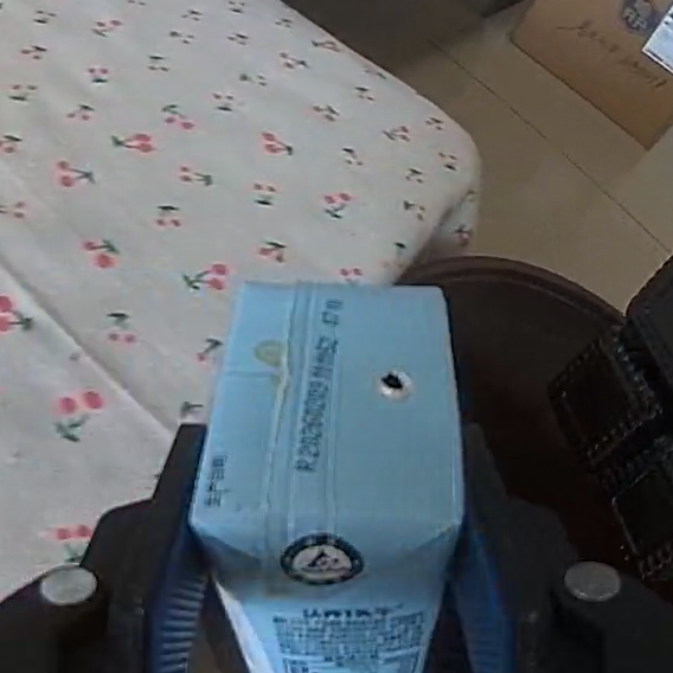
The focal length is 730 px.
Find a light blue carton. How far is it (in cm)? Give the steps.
Position in the image: (328, 495)
Edge pixels: (190, 511), (461, 519)
Apparent size = sqrt((461 - 190)^2 + (519 - 511)^2) = 271 px
Actual size: about 3.7 cm
Depth = focal length * actual size / apparent size = 730 * 3.7 / 271 = 10.0 cm
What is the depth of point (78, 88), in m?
0.310
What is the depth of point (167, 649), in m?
0.077
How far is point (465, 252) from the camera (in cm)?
42.2
